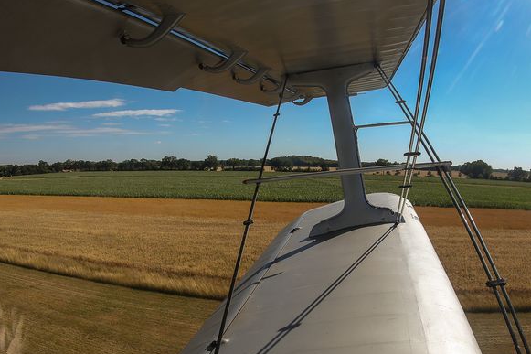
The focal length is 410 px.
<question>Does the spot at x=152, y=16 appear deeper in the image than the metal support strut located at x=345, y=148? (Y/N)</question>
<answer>N</answer>
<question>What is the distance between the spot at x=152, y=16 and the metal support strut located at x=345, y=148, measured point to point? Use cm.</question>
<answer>291.8</answer>
